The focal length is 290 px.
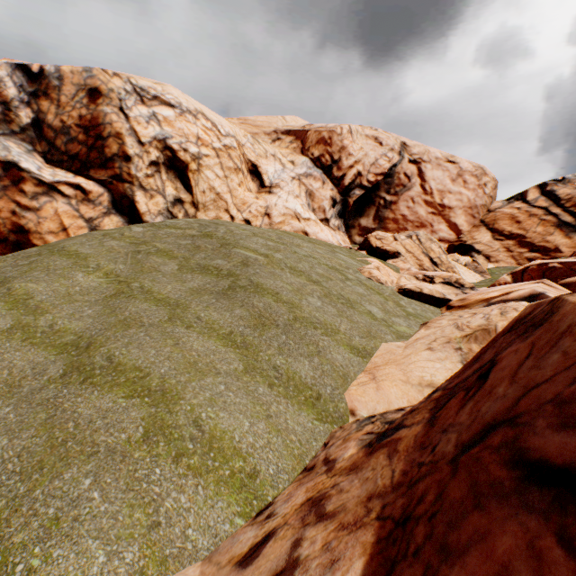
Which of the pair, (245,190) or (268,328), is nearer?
(268,328)

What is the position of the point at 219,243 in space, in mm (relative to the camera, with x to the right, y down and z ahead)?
(-3892, -2519, 16281)

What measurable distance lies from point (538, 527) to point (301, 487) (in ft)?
12.9

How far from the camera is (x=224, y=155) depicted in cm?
2442

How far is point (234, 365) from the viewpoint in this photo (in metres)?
7.90

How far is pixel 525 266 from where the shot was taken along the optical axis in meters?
18.6

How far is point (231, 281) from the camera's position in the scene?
12.4 metres

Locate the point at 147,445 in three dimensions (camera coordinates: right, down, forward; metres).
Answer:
(-2.52, 2.81, 5.15)

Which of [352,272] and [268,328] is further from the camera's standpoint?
[352,272]

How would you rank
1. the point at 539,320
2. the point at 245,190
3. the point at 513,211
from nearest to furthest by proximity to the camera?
the point at 539,320 → the point at 245,190 → the point at 513,211

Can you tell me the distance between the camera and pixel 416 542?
2.12 m

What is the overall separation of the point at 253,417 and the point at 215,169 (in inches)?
871

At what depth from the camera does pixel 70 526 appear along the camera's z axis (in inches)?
151

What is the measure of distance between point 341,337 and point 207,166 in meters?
19.2

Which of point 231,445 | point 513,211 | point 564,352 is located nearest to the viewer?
point 564,352

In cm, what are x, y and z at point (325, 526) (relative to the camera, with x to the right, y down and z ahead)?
(40, 257, 311)

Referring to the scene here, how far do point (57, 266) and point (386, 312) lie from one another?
47.8 feet

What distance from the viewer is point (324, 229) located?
30.6 m

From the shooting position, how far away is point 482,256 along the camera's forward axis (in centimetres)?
3319

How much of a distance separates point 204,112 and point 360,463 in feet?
91.4

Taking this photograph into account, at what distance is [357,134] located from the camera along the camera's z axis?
35938 mm

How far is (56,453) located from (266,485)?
142 inches

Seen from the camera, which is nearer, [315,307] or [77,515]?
[77,515]
